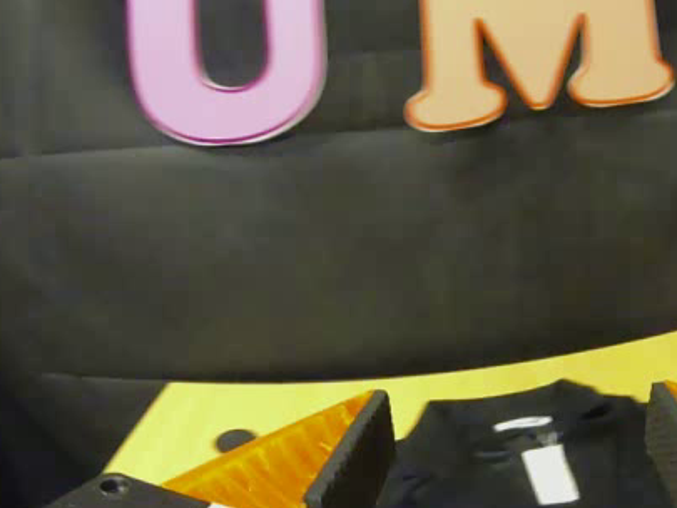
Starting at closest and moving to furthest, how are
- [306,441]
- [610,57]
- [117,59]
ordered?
[306,441] → [610,57] → [117,59]

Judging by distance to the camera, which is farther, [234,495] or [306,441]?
[306,441]

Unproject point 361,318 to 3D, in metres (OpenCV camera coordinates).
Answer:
(0.026, 0.090, 0.651)

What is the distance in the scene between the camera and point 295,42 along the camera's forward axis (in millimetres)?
544

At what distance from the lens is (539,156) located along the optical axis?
541mm

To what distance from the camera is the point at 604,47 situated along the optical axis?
48.2cm

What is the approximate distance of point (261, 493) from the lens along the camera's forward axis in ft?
0.339

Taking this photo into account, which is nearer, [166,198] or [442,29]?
[442,29]

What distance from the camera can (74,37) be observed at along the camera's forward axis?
0.589 m

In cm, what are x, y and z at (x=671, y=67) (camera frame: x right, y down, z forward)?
(37.2, -23.5, 47.6)

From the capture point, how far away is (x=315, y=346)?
2.216ft

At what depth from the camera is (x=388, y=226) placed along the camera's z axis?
1.970 feet

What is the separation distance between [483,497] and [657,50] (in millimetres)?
556

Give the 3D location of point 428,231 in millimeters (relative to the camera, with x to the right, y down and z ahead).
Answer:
(102, -29, 596)

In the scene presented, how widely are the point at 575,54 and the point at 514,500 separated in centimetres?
51.2

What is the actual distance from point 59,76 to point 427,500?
0.676 metres

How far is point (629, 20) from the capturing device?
464mm

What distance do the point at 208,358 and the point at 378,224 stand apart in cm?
32.1

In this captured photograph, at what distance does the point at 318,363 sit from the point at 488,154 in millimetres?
371

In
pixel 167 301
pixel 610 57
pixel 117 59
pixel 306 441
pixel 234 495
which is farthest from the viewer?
pixel 167 301

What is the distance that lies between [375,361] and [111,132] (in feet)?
1.507

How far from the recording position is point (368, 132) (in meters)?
0.563

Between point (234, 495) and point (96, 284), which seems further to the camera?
point (96, 284)
